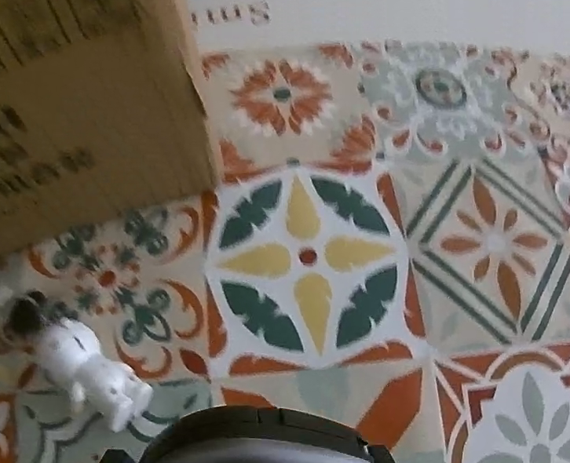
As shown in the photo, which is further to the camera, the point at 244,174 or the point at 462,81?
the point at 462,81

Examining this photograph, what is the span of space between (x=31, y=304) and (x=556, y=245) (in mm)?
257

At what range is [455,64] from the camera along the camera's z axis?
0.28m

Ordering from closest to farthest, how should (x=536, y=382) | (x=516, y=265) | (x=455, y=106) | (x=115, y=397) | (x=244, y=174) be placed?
(x=115, y=397), (x=536, y=382), (x=516, y=265), (x=244, y=174), (x=455, y=106)

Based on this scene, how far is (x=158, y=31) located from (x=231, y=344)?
0.413 feet

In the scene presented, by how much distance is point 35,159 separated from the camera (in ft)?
0.55

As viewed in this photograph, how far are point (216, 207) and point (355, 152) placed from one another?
0.246 ft

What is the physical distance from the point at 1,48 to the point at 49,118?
36 millimetres

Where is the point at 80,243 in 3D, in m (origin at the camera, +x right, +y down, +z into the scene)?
(-0.100, 0.003, 0.223)

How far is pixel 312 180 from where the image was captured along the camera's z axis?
0.770 ft

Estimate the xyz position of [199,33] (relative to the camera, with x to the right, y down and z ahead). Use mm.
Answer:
(-52, -131, 294)

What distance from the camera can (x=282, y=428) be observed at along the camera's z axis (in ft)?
0.30

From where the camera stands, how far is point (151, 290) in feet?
0.69

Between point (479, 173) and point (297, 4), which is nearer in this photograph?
point (479, 173)

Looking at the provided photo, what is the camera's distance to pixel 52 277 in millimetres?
215

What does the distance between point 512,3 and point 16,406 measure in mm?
418

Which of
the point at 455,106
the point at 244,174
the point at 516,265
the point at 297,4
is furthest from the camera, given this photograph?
the point at 297,4

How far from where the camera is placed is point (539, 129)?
0.832 feet

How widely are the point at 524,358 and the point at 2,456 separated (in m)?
0.24

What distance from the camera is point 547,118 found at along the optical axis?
0.850 feet

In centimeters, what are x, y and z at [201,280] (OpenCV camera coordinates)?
(-3.7, 2.1, 21.1)

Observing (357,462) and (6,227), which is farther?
(6,227)

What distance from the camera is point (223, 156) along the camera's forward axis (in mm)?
244
